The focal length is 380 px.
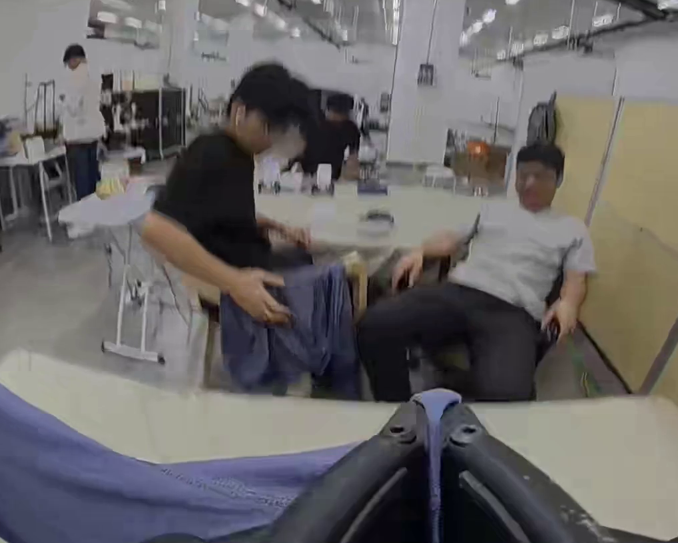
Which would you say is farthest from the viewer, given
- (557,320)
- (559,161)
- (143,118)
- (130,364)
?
(143,118)

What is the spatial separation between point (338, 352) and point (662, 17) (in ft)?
24.88

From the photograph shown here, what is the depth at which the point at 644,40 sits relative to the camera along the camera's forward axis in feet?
15.65

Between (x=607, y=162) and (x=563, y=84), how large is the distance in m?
1.22

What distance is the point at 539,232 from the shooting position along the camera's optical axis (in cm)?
125.5

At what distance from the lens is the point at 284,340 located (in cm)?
101.9

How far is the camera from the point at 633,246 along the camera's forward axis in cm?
139.7

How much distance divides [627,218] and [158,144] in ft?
21.62

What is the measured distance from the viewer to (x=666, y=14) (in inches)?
146.11

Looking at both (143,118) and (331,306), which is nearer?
(331,306)

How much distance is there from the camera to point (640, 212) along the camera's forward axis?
1344 mm

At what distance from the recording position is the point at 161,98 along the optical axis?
5608 mm

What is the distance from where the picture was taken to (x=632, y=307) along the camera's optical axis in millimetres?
1363

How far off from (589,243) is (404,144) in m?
5.01

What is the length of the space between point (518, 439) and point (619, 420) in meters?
0.30

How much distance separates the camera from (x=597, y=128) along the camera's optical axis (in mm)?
1751

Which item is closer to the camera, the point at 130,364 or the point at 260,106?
the point at 260,106

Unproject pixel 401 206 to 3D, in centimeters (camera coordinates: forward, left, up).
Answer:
(230.3, -38.0, 40.1)

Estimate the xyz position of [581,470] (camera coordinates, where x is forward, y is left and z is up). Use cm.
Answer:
(62.0, -48.2, -44.4)

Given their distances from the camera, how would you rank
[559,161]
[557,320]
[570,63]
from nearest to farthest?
[557,320] → [559,161] → [570,63]

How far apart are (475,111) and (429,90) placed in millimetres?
1025

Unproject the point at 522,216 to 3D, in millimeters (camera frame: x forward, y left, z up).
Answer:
(1316, -698, 209)
